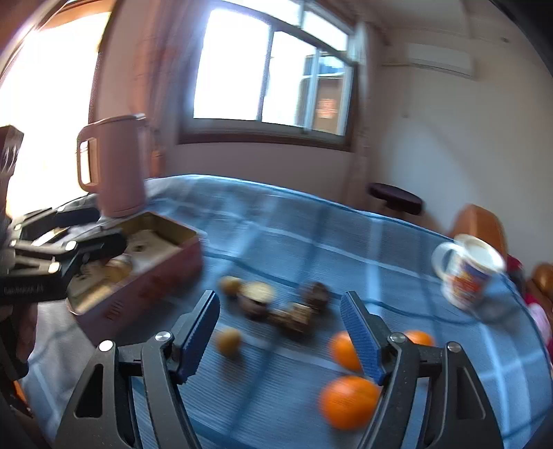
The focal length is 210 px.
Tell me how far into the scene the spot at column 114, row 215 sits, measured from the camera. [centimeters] 37.4 centimetres
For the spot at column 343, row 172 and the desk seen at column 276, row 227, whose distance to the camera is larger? the spot at column 343, row 172
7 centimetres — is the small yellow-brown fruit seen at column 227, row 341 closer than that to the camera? no
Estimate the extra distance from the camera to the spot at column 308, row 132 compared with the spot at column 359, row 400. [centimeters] 160.8 centimetres
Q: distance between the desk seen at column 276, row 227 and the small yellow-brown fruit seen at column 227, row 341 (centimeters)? 23.9 centimetres
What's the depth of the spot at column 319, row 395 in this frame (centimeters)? 14.2 centimetres
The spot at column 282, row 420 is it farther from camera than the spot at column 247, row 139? no
